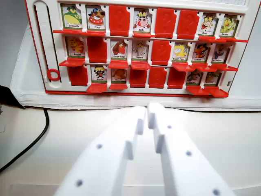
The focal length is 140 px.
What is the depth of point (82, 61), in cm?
21.1
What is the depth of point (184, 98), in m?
0.254
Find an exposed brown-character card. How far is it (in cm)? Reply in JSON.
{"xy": [119, 49], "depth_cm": 21.3}
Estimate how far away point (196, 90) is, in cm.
23.5
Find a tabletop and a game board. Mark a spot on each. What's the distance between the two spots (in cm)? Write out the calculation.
Tabletop: at (73, 134), depth ~ 23.4 cm
Game board: at (140, 47), depth ~ 21.7 cm
Difference in the image plane ~ 17.8 cm
Depth difference = 23.4 - 21.7 = 1.7 cm
Straight-line distance = sqrt(difference in the image plane**2 + depth difference**2) = sqrt(17.8**2 + 1.7**2) = 17.9 cm
